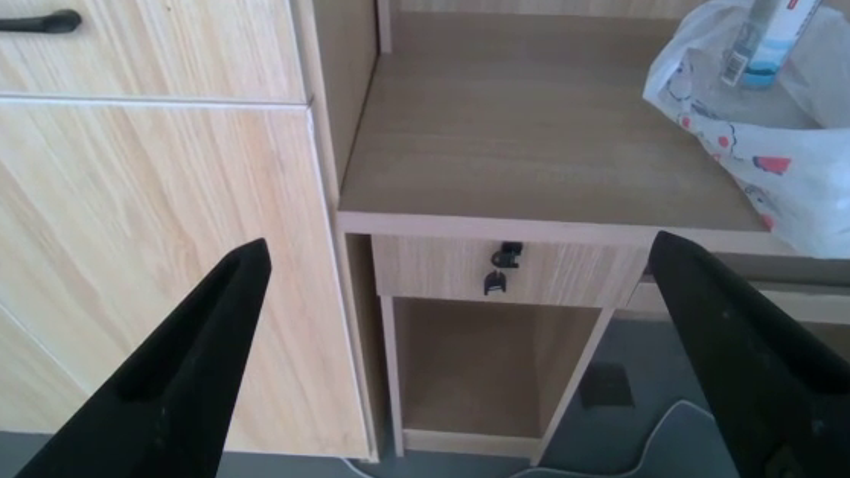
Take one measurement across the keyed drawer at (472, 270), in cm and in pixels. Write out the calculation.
Physical span ~ 29.4 cm
Edge pixels: (375, 266), (638, 278)
Apparent span = sqrt((638 - 375)**2 + (278 - 266)**2) = 263 px
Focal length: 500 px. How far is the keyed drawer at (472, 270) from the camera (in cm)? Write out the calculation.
Distance = focal length * physical span / apparent span = 500 * 29.4 / 263 = 55.9 cm
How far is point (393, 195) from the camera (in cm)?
50.0
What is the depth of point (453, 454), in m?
1.054
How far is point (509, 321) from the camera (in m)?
1.099
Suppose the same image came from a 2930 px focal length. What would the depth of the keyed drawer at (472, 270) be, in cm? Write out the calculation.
Distance = focal length * physical span / apparent span = 2930 * 29.4 / 263 = 327.5 cm
